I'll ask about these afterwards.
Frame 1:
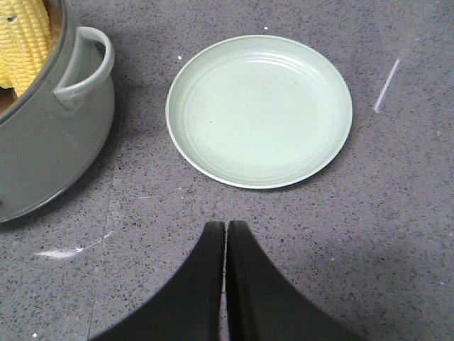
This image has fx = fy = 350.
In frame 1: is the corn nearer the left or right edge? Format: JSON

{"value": "left"}

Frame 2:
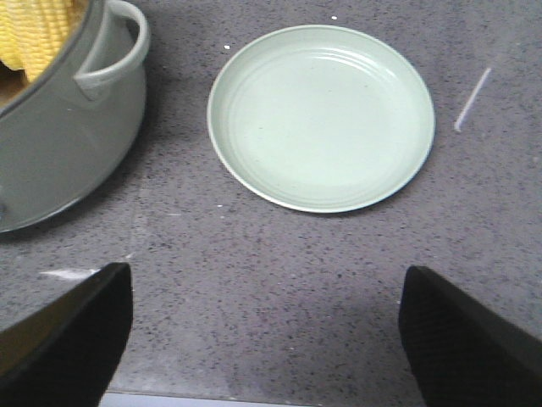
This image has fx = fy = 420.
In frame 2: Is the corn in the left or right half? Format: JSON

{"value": "left"}

